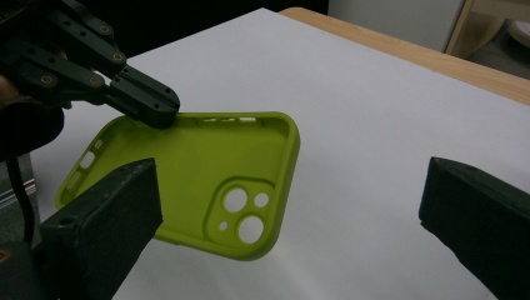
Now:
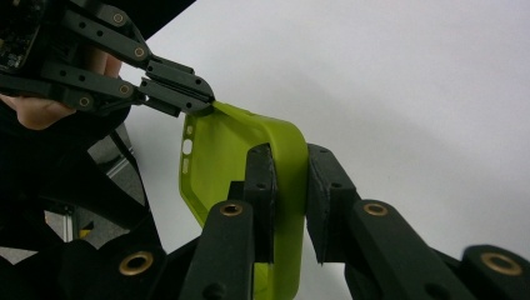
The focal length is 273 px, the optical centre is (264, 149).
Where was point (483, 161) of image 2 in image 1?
[379, 223]
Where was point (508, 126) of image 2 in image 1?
[395, 197]
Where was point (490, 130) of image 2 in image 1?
[384, 199]
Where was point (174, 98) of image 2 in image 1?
moved
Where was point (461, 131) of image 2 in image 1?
[365, 198]
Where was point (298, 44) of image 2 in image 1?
[237, 109]
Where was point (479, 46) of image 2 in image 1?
[375, 137]
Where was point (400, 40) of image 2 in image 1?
[321, 122]
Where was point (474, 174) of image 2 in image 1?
[374, 233]
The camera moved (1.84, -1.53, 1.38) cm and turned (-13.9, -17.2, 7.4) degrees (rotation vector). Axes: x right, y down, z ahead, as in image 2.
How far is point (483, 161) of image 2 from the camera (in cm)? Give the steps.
In image 1: (379, 223)
Lens distortion: small
Corrected for the turn = (379, 223) rotated by (13.9, 17.2, -7.4) degrees = (493, 139)
Disparity in y = 139 - 161 = -22 px
Pixels from centre = 139 - 149 = -10 px
Depth = (focal length * move down - pixels from centre * move ahead) / disparity = (273 * (-1.53) - (-10) * 1.38) / (-22) = (-417.69 - (-13.8)) / (-22) = -403.89 / (-22) = 18.4 cm
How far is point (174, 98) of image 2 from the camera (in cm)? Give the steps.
In image 1: it moved, so can't triangulate
Depth ≈ 14.3 cm
